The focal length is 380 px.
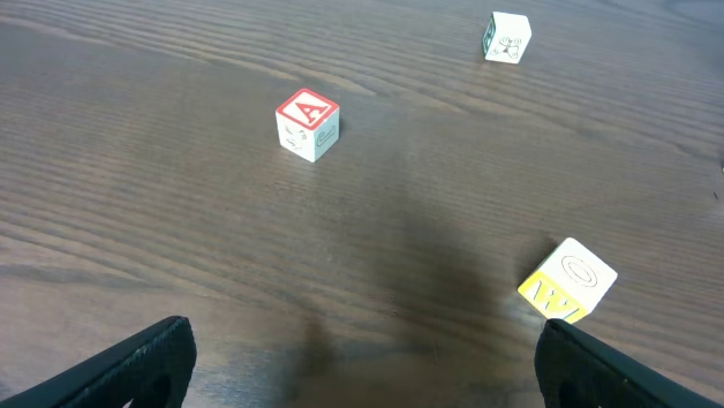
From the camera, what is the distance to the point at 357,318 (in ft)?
0.639

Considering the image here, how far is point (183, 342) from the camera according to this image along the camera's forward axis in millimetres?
91

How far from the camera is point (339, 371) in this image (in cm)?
18.0

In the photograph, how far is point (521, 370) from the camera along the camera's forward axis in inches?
7.34

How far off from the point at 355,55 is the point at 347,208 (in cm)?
15.5

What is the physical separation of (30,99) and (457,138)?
30.5 centimetres

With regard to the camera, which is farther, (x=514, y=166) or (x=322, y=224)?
(x=514, y=166)

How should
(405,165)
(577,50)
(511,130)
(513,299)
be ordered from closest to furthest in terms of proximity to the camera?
1. (513,299)
2. (405,165)
3. (511,130)
4. (577,50)

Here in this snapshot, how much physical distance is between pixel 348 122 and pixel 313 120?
0.050 meters

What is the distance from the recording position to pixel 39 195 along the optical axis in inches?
8.67

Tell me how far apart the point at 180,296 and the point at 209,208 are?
55mm

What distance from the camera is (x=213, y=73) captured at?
0.959 ft

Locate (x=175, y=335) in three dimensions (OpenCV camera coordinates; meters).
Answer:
(-0.044, 0.031, 0.087)

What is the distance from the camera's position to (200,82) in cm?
28.5

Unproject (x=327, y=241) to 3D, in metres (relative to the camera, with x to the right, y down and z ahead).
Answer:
(-0.020, 0.022, 0.219)

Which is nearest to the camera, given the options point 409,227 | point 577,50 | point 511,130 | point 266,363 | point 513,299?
point 266,363

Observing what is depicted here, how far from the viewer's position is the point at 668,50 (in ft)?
1.199

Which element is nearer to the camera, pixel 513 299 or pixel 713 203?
pixel 513 299

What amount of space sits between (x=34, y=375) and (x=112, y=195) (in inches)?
3.93

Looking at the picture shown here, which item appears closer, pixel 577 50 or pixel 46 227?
pixel 46 227

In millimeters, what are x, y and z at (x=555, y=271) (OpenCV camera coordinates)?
(97, 34, 186)

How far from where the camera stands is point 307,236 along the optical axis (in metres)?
0.219
